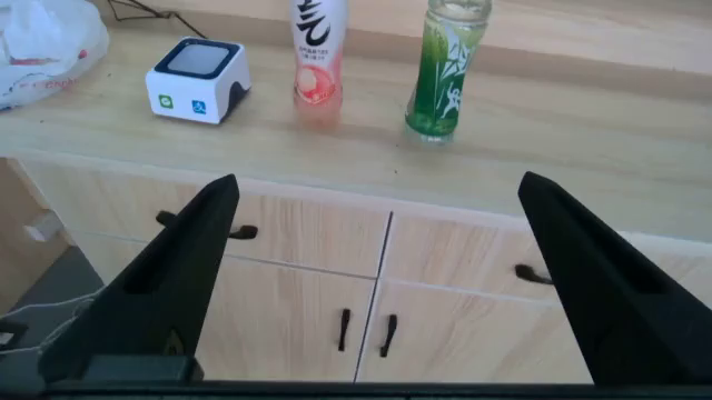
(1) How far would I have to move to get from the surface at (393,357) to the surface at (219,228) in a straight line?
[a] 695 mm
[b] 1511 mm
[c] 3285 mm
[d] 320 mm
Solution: [a]
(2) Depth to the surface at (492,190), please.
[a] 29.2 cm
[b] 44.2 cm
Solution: [b]
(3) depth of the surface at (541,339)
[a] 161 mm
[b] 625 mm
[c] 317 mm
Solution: [b]
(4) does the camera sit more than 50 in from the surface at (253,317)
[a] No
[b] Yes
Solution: [a]
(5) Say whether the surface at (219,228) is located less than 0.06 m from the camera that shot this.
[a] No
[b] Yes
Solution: [a]
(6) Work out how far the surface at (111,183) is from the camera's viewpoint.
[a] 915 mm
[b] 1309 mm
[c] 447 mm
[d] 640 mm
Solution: [c]
